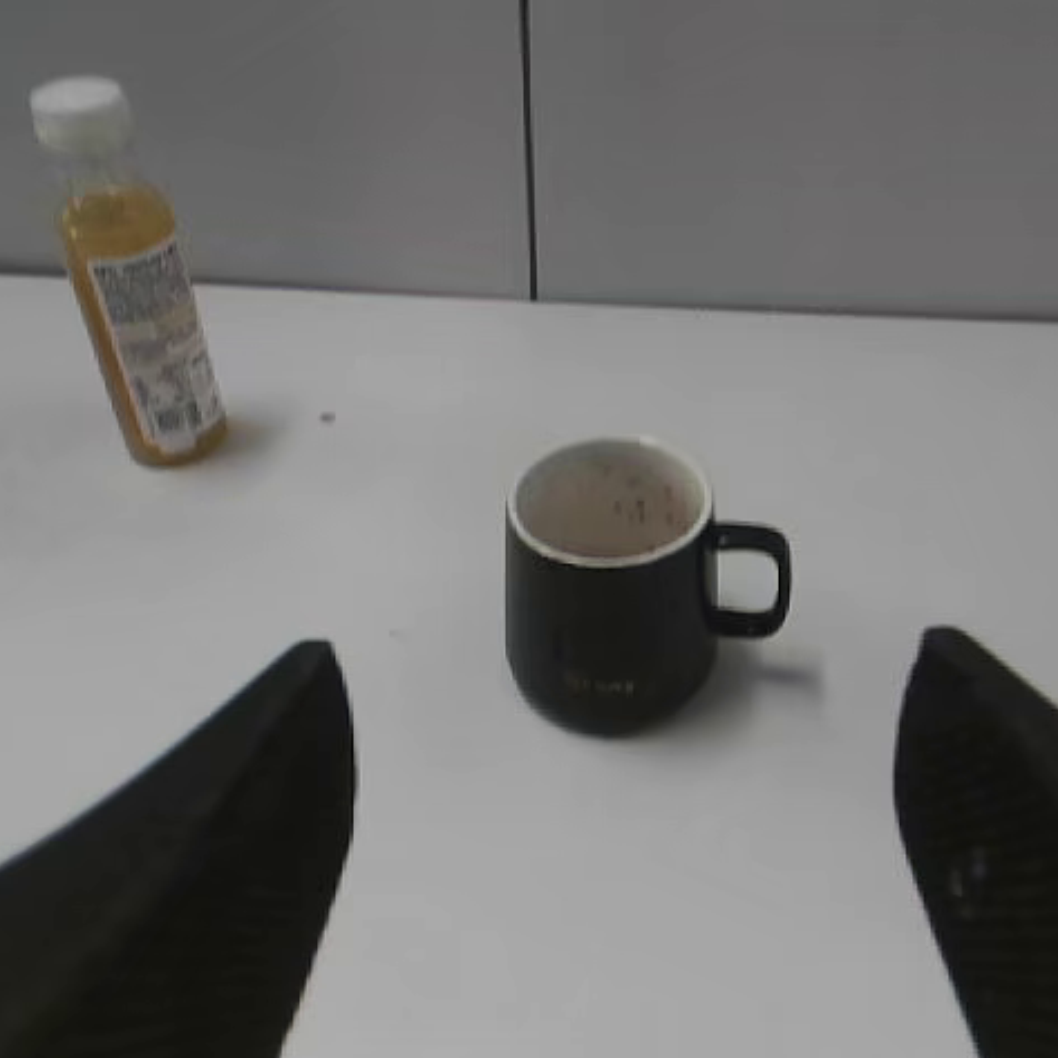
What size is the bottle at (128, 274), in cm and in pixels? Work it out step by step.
Real span ≈ 18.5 cm
Endpoints: (78, 79), (178, 465)
Apparent span = √((178 − 78)² + (465 − 79)²) = 399 px
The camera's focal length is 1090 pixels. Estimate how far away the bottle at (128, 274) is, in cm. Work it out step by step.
Distance from the camera = focal length × real span / apparent span = 1090 × 18.5 / 399 = 50.5 cm
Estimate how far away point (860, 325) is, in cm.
68.0
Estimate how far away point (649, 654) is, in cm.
41.4
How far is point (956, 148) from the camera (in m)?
0.62
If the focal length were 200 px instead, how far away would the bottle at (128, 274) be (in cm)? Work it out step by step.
Distance from the camera = focal length × real span / apparent span = 200 × 18.5 / 399 = 9.3 cm
